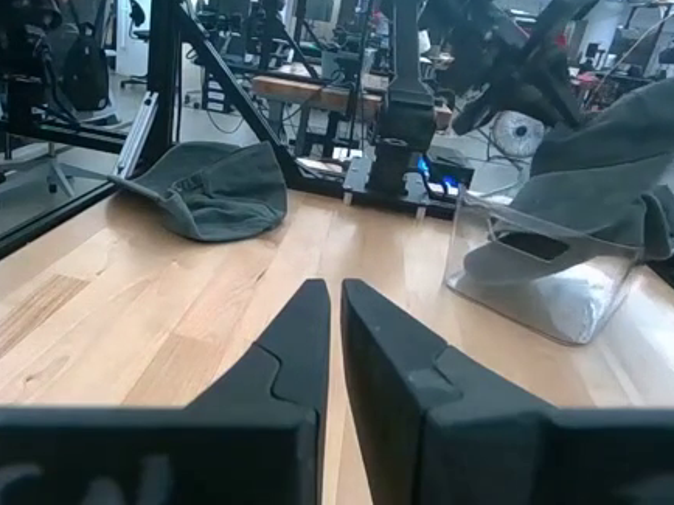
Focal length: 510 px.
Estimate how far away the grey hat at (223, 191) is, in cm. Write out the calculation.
True size ~ 20.6 cm
Opposite edges: (134, 191), (286, 191)
Apparent size = 286 - 134 = 152 px
Depth = focal length * true size / apparent size = 510 * 20.6 / 152 = 69.1 cm
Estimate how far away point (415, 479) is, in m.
0.06
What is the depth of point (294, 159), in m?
0.84
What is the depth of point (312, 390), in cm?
6.2
